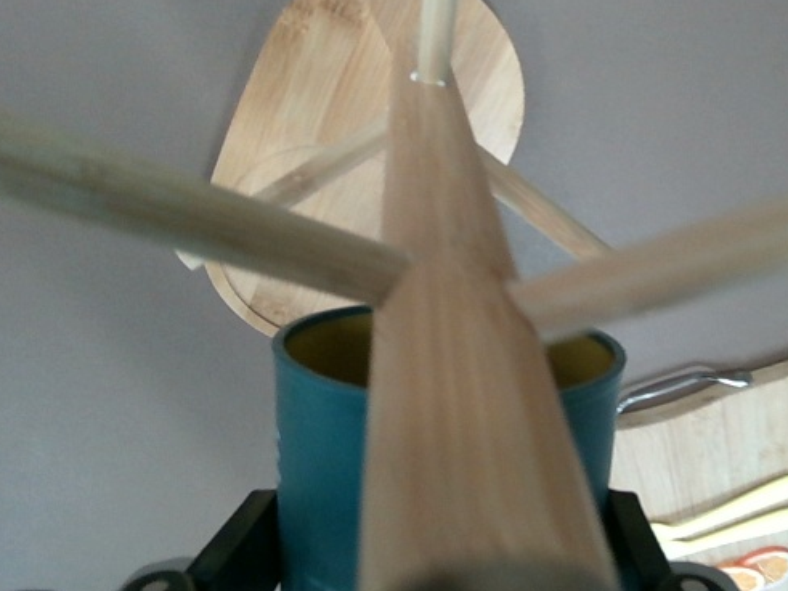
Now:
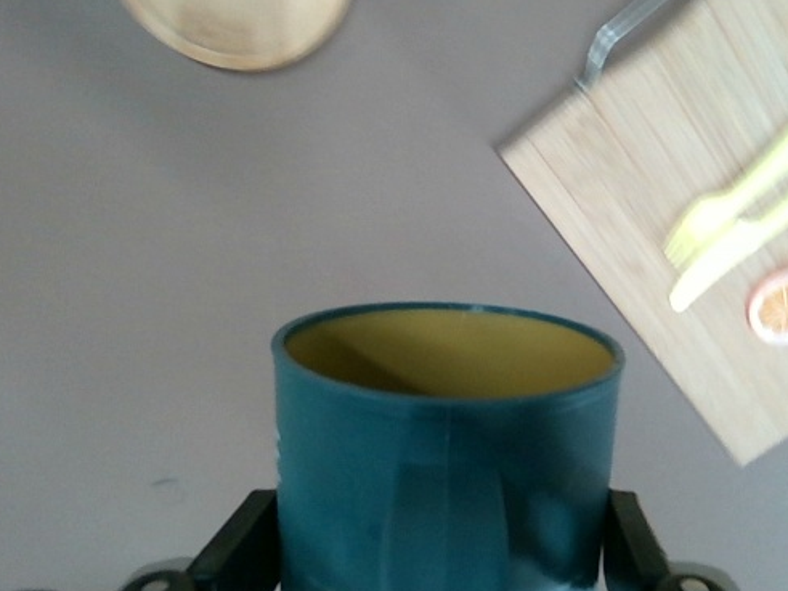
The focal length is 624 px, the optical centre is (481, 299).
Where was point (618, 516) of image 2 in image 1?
on the gripper
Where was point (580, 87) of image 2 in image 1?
hidden
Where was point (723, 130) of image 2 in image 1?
[691, 482]
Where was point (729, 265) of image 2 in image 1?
hidden
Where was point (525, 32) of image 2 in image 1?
hidden
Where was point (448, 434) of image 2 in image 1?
moved
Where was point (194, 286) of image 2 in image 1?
[182, 478]
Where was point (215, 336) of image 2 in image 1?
[187, 515]
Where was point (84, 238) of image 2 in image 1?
[83, 421]
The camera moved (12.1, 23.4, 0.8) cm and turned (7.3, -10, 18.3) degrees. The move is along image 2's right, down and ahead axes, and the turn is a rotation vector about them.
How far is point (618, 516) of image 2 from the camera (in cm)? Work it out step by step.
Same point in image 1: it moves with the camera, so can't triangulate
Estimated depth ≈ 13.8 cm
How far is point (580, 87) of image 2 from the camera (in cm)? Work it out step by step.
Same point in image 1: hidden, so can't triangulate
Estimated depth ≈ 39.3 cm
